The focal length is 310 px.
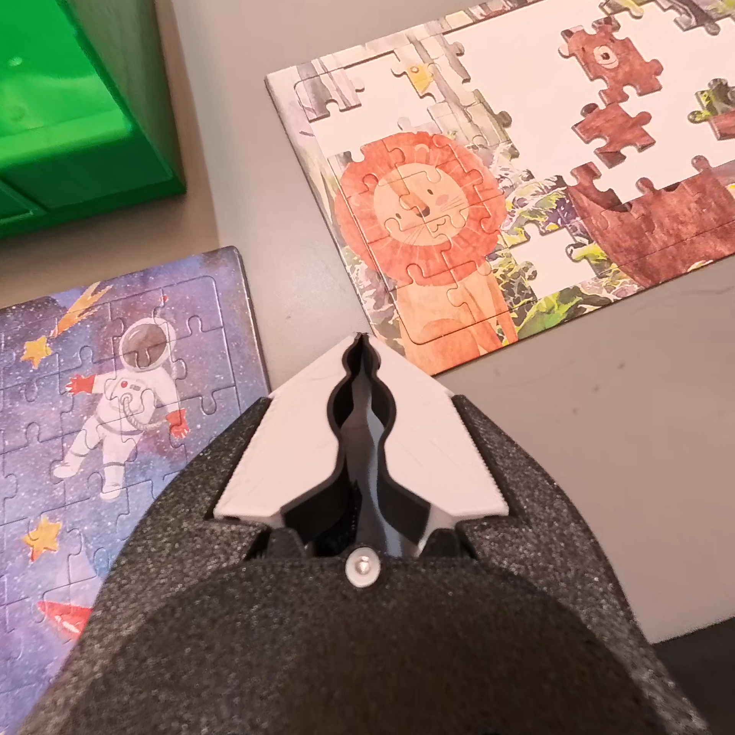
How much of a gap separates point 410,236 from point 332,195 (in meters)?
0.05

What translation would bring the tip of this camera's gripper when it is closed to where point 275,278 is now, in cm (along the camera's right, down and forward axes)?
(-4.9, -3.3, 1.2)

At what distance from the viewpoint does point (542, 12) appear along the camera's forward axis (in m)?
0.20

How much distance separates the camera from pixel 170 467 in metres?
0.14

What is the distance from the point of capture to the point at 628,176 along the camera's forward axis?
17.1 centimetres

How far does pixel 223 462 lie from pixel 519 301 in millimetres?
150

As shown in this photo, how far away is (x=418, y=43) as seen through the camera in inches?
7.83

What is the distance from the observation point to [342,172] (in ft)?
0.58

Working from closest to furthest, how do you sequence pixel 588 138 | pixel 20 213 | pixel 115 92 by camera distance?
1. pixel 115 92
2. pixel 20 213
3. pixel 588 138

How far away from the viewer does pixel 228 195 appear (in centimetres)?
17.7

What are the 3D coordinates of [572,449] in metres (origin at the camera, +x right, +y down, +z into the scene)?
(0.092, 0.037, 0.139)

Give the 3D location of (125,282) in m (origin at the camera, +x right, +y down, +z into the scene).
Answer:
(-0.128, -0.045, 0.163)

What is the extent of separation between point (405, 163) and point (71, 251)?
0.638ft

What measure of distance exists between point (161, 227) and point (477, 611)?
21.7cm

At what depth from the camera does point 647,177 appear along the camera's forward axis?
0.17 metres

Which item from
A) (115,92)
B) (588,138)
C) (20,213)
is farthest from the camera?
(588,138)

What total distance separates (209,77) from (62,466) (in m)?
0.24

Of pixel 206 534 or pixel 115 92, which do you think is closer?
pixel 206 534

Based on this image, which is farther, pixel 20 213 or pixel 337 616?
pixel 20 213

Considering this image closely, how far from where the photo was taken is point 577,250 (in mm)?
162

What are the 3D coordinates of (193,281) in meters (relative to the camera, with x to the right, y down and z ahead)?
(-0.091, -0.045, 0.162)

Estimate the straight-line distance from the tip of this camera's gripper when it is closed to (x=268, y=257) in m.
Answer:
0.07

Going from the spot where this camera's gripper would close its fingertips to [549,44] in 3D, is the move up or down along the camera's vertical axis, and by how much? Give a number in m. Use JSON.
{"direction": "up", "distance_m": 0.190}

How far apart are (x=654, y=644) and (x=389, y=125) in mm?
280

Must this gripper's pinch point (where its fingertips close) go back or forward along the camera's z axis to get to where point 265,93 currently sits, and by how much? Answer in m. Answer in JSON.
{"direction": "forward", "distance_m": 0.042}

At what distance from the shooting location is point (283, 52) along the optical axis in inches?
7.92

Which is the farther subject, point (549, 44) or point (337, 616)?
point (549, 44)
